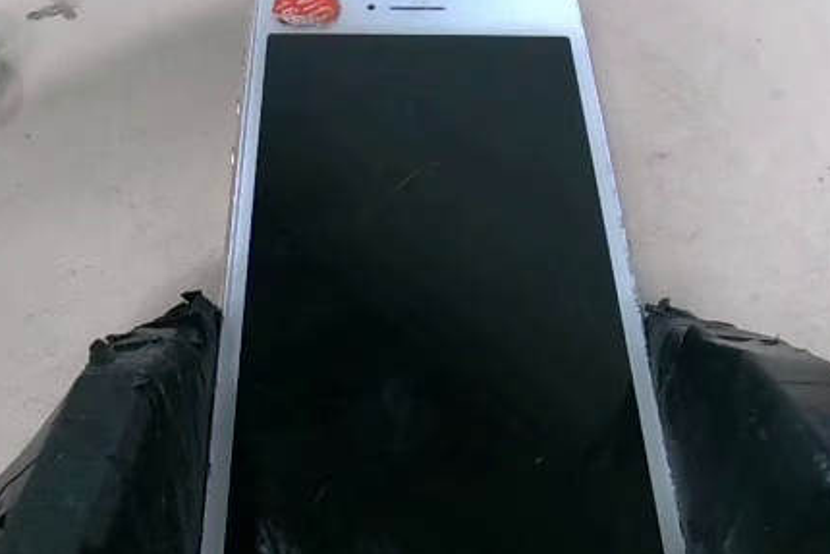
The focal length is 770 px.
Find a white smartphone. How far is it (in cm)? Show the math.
Location: (427, 342)
Opposite edges: (217, 359), (647, 359)
Size in the image = 647 - 217 = 430 px
Physical size ≈ 5.5 cm
Depth = focal length × physical size / size in the image = 770 × 5.5 / 430 = 9.8 cm
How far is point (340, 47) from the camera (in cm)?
12.5
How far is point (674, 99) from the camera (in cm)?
12.9
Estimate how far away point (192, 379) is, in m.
0.086
